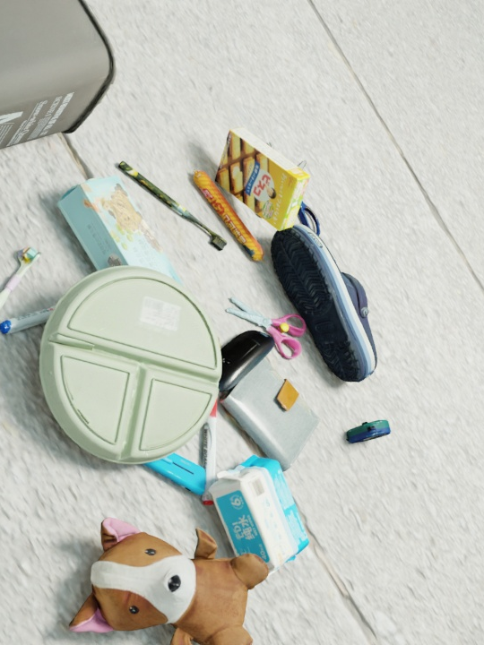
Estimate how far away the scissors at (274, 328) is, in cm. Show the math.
Edges: (225, 311), (305, 331)
Actual size parallel to the image plane ≈ 11.7 cm
Size in pixels = √((305 − 225)² + (331 − 311)²) = 82 px
Focal length ≈ 820 px
Distance = focal length × actual size / size in pixels = 820 × 11.7 / 82 = 117.0 cm
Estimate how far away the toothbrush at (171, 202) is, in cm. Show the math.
Edges: (119, 162), (224, 248)
Actual size parallel to the image plane ≈ 18.6 cm
Size in pixels = √((224 − 119)² + (248 − 162)²) = 136 px
Distance = focal length × actual size / size in pixels = 820 × 18.6 / 136 = 112.1 cm
